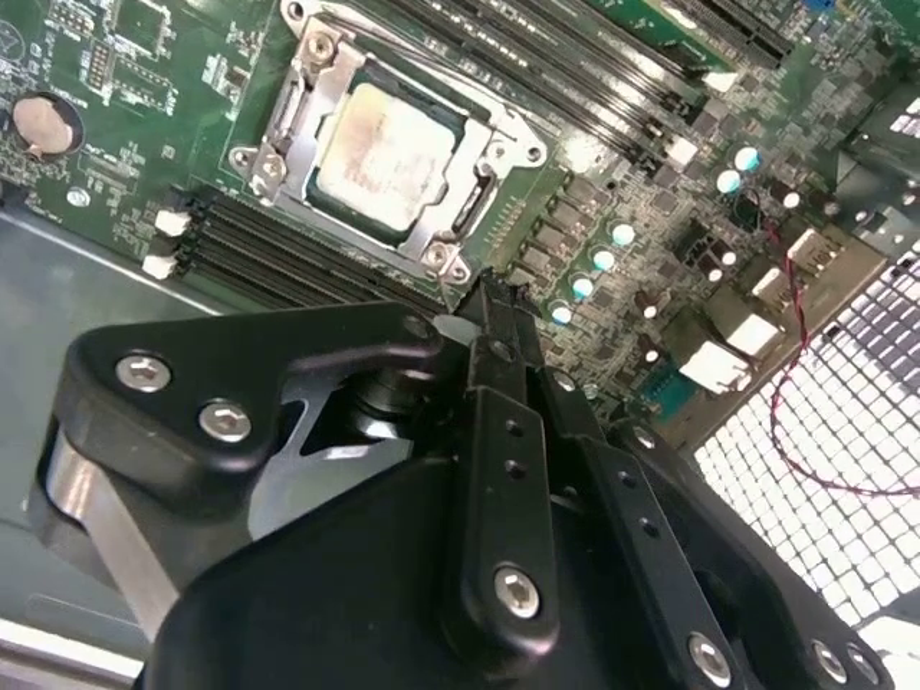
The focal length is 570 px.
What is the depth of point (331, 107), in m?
0.196
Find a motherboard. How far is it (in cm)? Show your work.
Position in the image: (279, 154)
Edge pixels: (30, 211), (896, 211)
Size in the image = 896 - 30 = 866 px
Actual size ≈ 32.2 cm
Distance from the camera = focal length × actual size / size in the image = 570 × 32.2 / 866 = 21.2 cm
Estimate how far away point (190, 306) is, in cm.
23.7
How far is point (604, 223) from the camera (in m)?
0.223
